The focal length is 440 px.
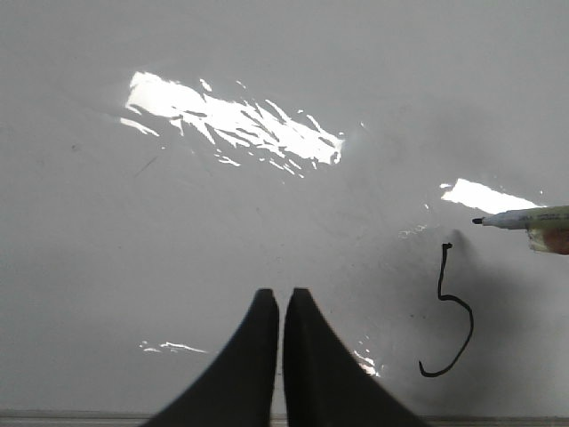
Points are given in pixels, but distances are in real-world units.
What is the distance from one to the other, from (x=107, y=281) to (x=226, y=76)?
5.56 inches

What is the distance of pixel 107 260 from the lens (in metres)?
0.23

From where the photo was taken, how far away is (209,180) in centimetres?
26.1

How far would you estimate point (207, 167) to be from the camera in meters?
0.26

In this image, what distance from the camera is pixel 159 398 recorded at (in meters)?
0.23

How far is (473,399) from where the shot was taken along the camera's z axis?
0.34 metres

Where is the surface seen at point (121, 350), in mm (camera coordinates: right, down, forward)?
(-83, 78, 223)

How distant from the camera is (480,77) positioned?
41.4cm

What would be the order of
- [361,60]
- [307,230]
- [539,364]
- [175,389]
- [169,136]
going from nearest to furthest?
[175,389] → [169,136] → [307,230] → [361,60] → [539,364]

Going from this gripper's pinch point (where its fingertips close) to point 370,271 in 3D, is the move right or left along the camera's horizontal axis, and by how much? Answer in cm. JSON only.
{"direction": "right", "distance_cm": 6.1}

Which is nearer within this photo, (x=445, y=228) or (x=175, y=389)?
(x=175, y=389)

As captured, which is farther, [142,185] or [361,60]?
[361,60]

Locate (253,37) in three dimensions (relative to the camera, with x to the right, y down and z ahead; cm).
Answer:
(-2.1, -10.6, 29.5)

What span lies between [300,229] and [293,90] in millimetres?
97

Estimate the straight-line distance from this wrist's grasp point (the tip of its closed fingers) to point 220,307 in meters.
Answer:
0.14

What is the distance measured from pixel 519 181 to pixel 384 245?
184 mm

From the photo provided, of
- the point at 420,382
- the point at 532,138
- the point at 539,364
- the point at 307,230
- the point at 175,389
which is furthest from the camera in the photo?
the point at 532,138

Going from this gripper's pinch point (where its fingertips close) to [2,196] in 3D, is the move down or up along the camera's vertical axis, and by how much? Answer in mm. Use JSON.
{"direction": "up", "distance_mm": 33}

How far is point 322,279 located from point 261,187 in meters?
0.07

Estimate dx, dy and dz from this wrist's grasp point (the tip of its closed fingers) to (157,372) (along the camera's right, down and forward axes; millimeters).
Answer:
(-66, 59, 113)

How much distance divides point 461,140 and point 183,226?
10.25 inches

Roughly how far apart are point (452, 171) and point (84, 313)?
0.30 meters

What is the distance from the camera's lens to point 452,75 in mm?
393

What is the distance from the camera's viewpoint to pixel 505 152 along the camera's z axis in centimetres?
41.3

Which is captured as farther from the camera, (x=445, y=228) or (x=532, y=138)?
(x=532, y=138)

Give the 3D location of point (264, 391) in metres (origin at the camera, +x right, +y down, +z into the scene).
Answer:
(-0.003, 0.031, 0.069)

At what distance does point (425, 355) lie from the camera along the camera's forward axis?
1.062ft
